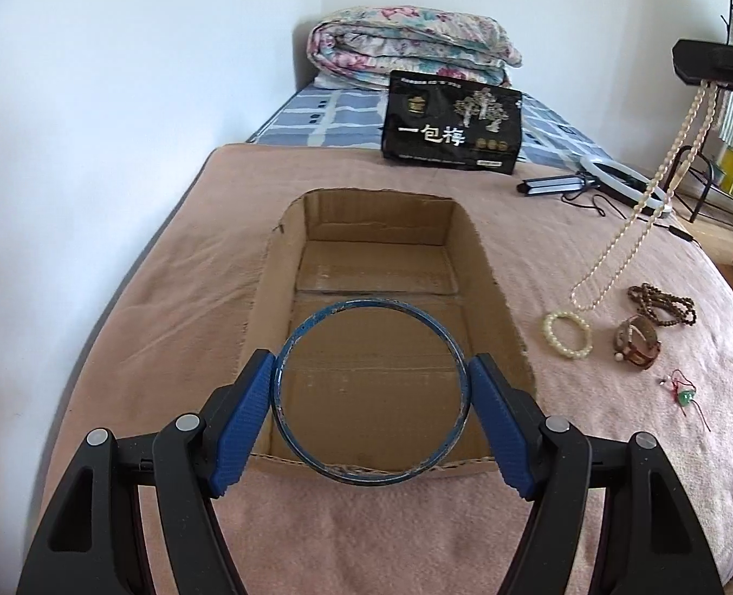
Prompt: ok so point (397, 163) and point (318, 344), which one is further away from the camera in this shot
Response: Point (397, 163)

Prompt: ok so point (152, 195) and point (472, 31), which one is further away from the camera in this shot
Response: Point (472, 31)

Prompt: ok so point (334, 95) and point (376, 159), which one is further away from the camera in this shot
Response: Point (334, 95)

